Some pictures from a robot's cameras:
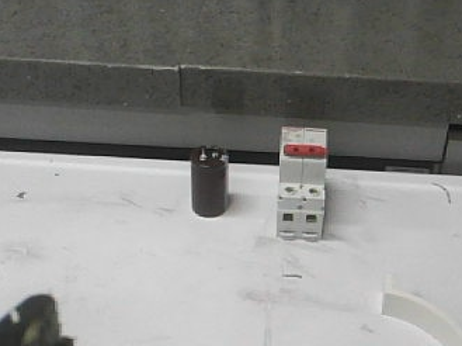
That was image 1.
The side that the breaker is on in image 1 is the right.
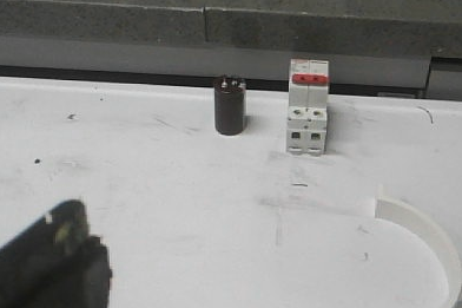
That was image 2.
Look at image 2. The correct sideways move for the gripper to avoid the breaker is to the left.
